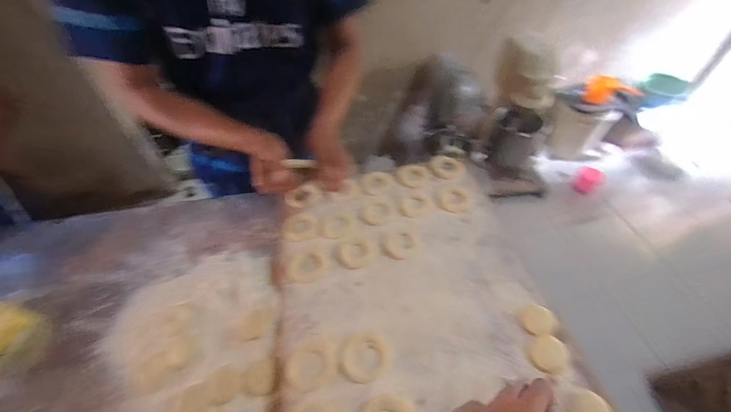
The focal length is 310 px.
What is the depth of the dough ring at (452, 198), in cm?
64.2
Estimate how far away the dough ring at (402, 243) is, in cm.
57.1
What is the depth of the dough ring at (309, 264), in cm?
54.8
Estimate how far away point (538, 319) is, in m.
0.47
